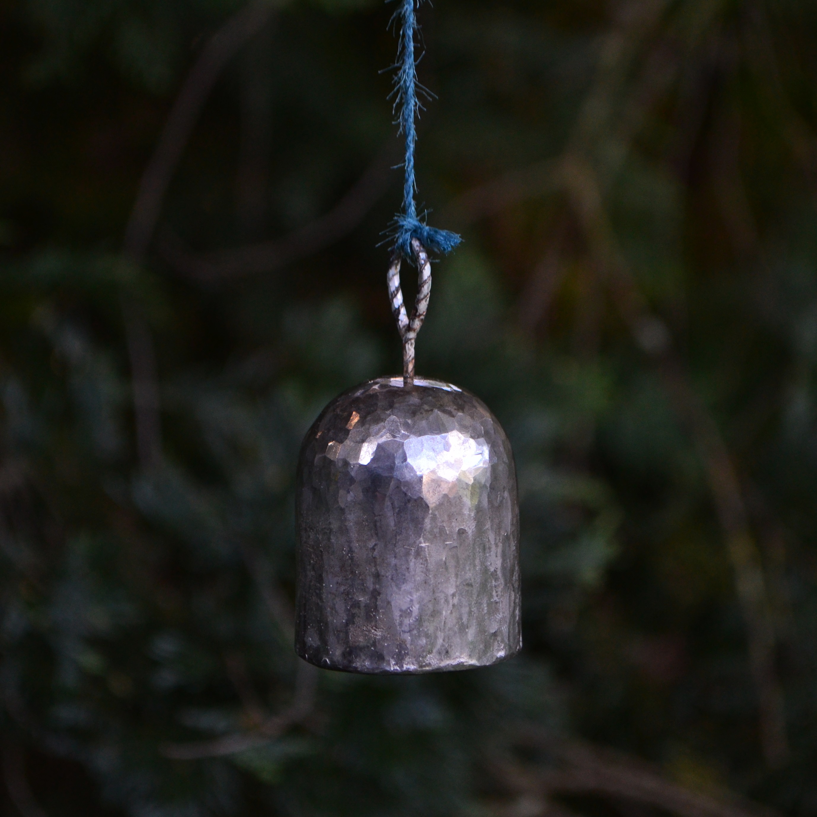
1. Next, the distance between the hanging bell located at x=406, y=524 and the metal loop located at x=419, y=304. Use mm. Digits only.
58
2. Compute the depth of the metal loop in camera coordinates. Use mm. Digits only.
388
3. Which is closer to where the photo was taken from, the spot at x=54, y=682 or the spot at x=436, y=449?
spot at x=436, y=449
